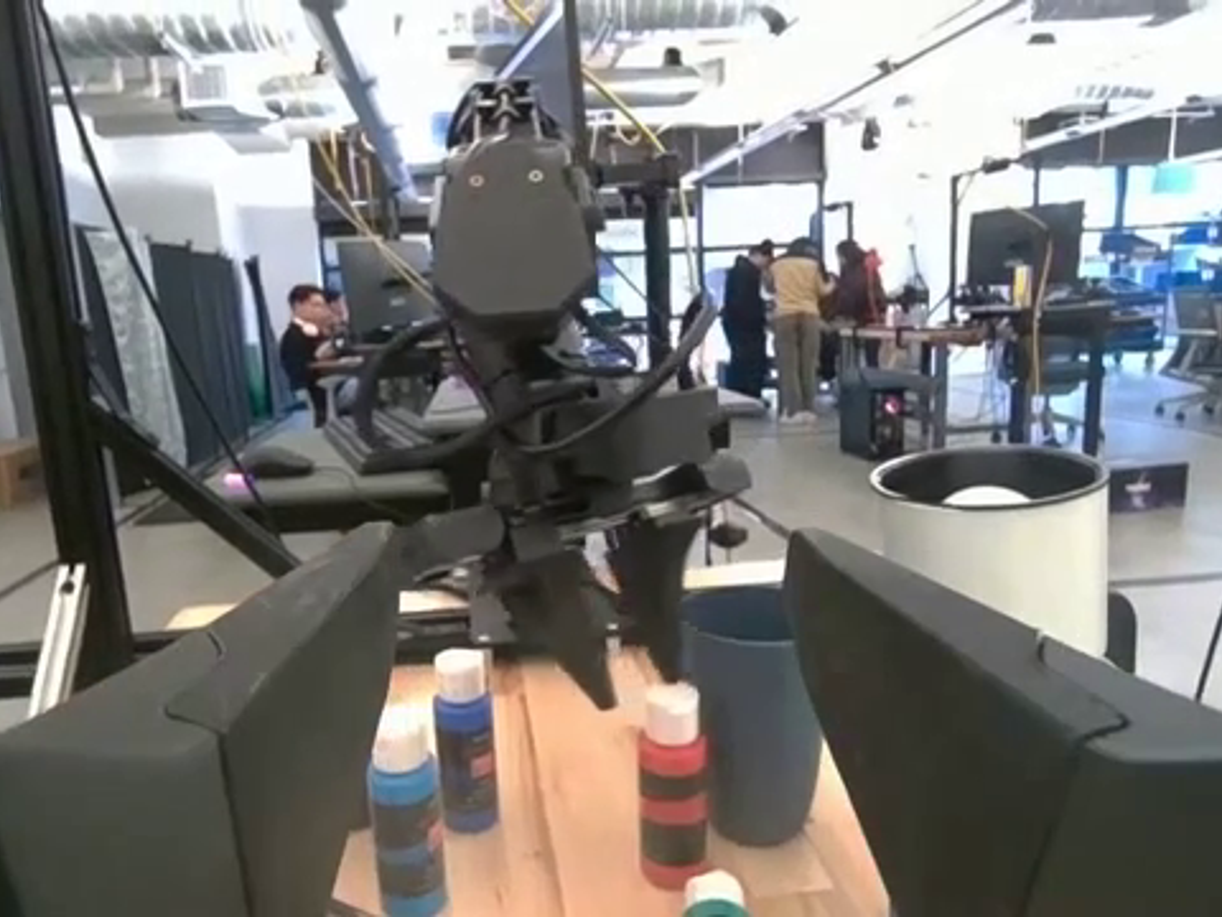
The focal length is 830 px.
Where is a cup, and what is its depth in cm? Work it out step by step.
Pixel: (765, 734)
Endpoints: (736, 586), (776, 843)
Span in pixels = √((776 - 736)² + (843 - 586)²) = 260 px
Real span ≈ 13.5 cm
Depth = focal length × real span / span in pixels = 830 × 13.5 / 260 = 43.1 cm
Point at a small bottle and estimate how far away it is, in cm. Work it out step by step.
Pixel: (464, 704)
Endpoints: (459, 650), (470, 830)
Span in pixels = √((470 - 459)² + (830 - 650)²) = 180 px
Real span ≈ 10.1 cm
Depth = focal length × real span / span in pixels = 830 × 10.1 / 180 = 46.6 cm
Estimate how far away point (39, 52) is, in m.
0.581
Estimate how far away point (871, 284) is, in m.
4.953
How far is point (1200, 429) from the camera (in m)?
4.939
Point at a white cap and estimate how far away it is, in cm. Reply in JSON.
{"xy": [673, 699], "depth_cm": 40.1}
